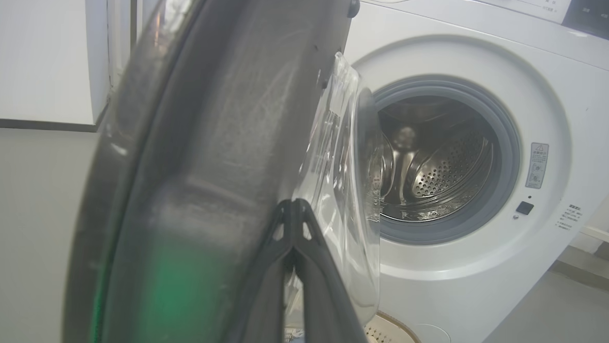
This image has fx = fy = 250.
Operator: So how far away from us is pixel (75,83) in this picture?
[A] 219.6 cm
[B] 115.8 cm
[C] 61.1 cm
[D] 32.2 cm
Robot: [B]
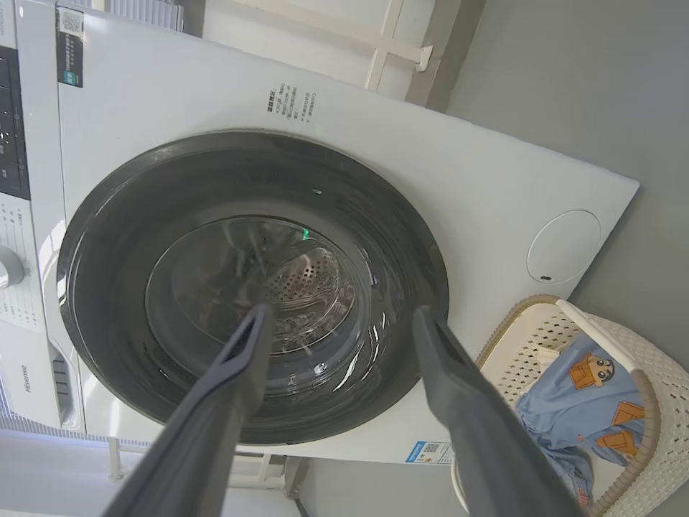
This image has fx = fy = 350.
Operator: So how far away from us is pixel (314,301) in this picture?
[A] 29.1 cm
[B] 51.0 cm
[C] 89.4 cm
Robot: [B]
